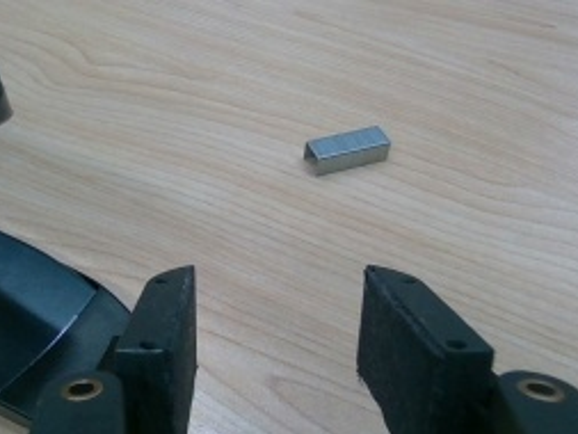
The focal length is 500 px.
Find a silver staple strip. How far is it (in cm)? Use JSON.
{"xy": [343, 151], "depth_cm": 20.8}
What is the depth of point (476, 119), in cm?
23.5
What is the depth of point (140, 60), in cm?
26.9
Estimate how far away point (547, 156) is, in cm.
21.9
